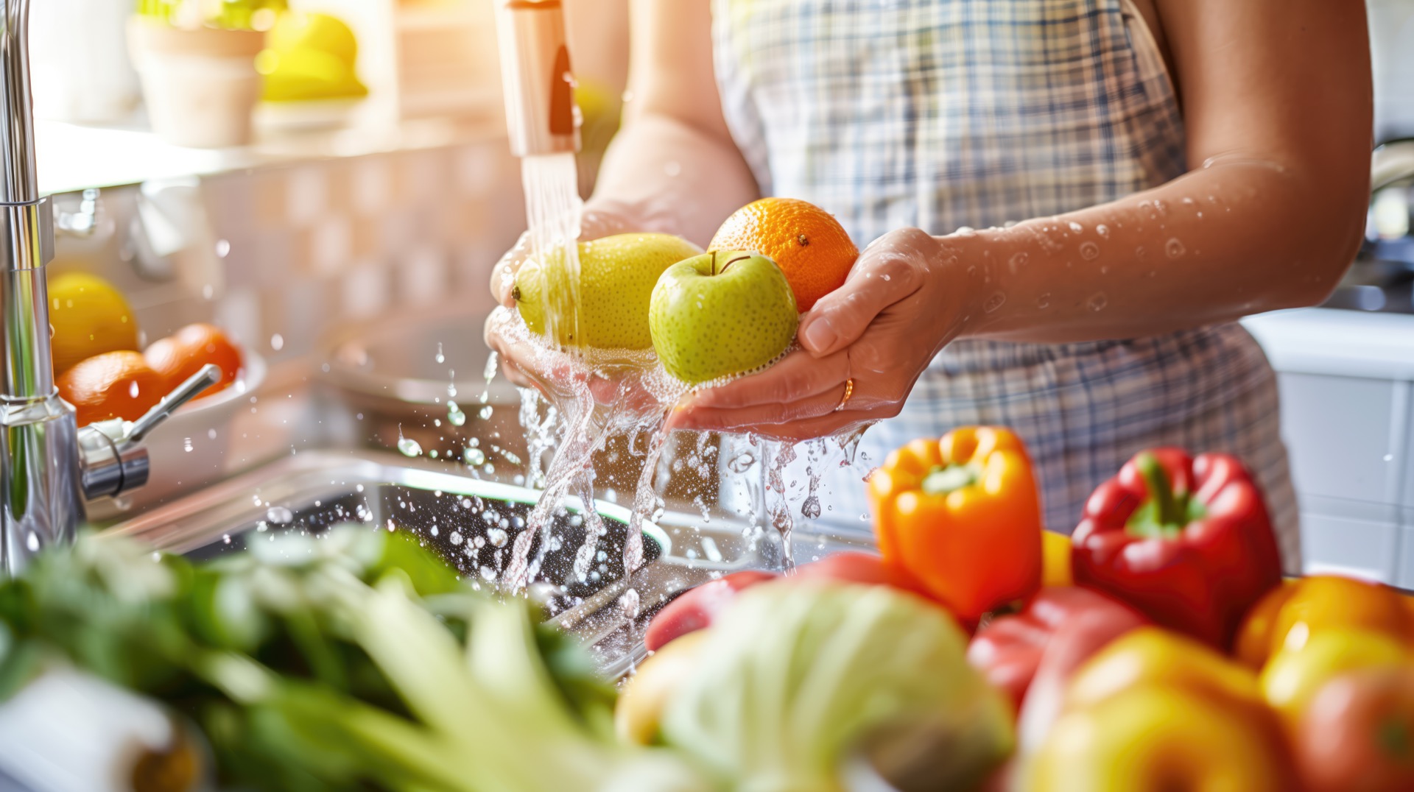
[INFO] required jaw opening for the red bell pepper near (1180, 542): 9 centimeters
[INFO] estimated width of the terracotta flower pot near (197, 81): 13 centimeters
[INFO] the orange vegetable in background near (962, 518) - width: 8 centimeters
